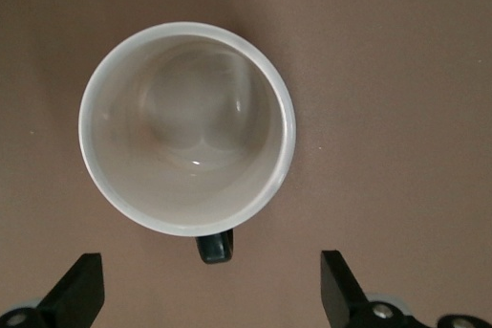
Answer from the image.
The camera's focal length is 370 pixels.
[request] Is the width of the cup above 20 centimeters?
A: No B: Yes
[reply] A
